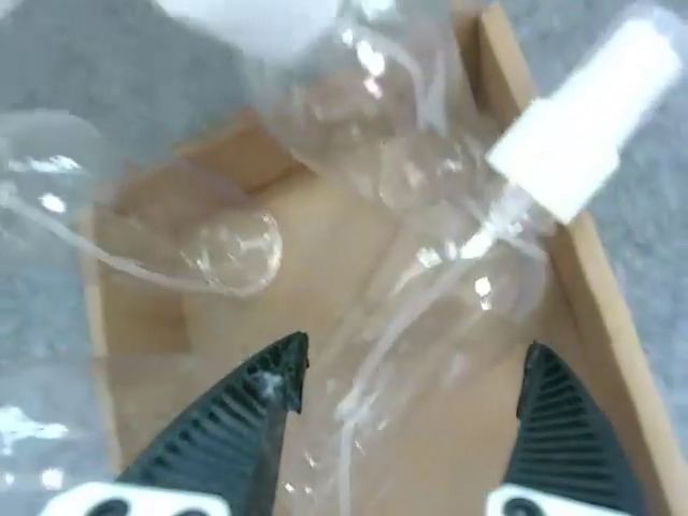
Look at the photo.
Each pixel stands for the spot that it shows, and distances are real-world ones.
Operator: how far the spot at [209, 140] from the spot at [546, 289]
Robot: 11.9 centimeters
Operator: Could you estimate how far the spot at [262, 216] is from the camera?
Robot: 19.4 centimeters
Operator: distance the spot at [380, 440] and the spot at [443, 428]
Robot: 2.3 centimeters
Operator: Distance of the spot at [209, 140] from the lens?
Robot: 16.1 centimeters
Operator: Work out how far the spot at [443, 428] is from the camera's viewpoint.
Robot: 15.8 centimeters
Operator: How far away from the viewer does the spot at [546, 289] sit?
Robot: 15.1 centimeters
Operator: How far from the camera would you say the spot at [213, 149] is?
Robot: 16.4 centimeters
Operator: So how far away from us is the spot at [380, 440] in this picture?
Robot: 16.6 centimeters
